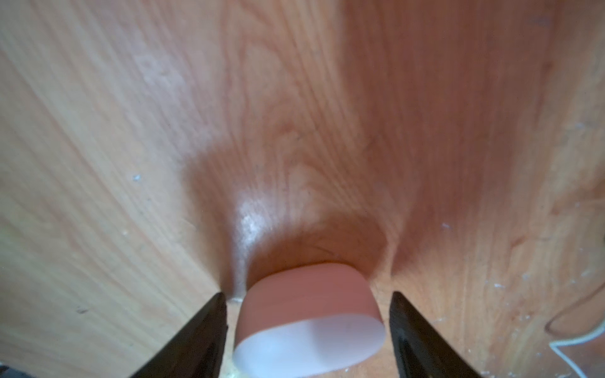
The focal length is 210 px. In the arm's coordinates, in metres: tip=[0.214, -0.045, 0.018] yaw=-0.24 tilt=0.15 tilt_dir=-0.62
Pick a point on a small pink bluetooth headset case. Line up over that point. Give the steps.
Small pink bluetooth headset case: pixel (308, 313)
Going straight down, the gripper lands at: (306, 302)
Error right in the picture ≈ -0.002 m
Error up in the picture ≈ 0.019 m, after correcting for the viewing angle (in raw pixels, the point is below the landing spot)
Picture right, in the arm's axes = (cos(yaw), sin(yaw)) = (cos(-0.24), sin(-0.24)) = (0.971, -0.238)
Picture up, in the arm's axes = (-sin(yaw), cos(yaw)) = (0.238, 0.971)
Move = error right * picture right + error up * picture up = -0.002 * (0.971, -0.238) + 0.019 * (0.238, 0.971) = (0.003, 0.019) m
Target = tip + move = (0.214, -0.045) + (0.003, 0.019) = (0.217, -0.026) m
Length of the move = sqrt(0.003^2 + 0.019^2) = 0.019 m
Already lined up (within 0.02 m)? 0.019 < 0.02, so yes
